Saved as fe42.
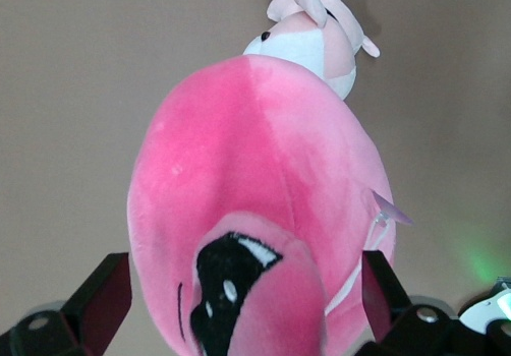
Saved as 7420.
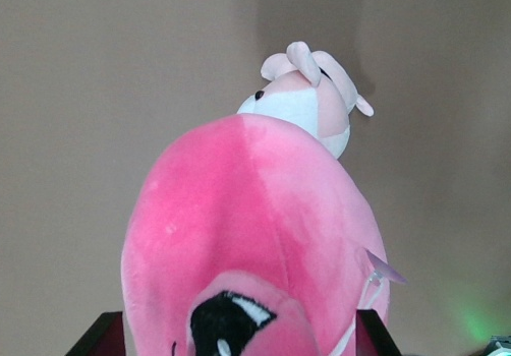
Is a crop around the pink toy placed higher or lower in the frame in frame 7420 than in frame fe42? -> lower
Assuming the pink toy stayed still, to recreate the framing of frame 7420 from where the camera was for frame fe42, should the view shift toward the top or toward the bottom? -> toward the top
